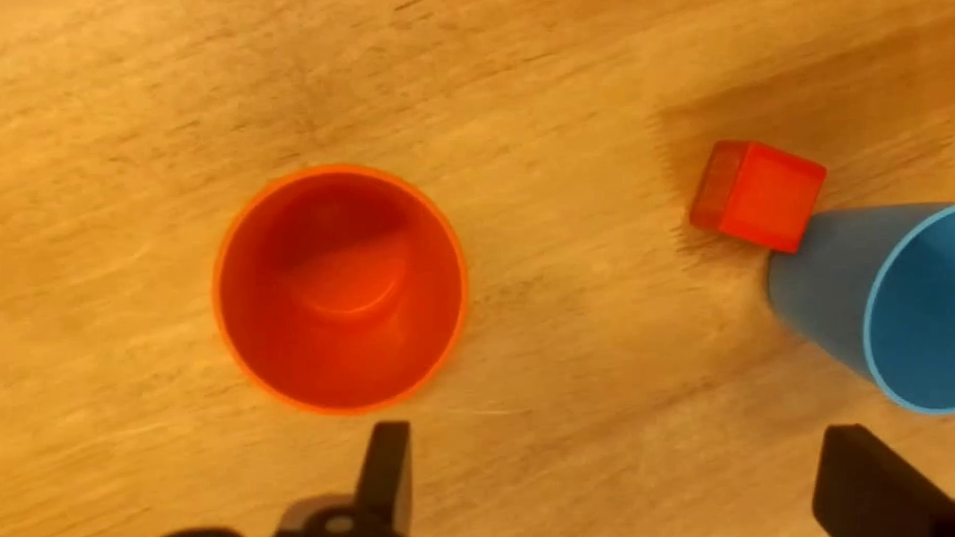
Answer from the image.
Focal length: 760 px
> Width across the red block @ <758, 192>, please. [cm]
4.6cm
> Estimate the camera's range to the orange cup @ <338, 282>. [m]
0.318m
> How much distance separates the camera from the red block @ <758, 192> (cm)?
30.7cm
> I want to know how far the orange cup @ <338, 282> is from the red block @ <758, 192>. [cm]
17.5cm
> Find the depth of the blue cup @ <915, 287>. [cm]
33.2cm
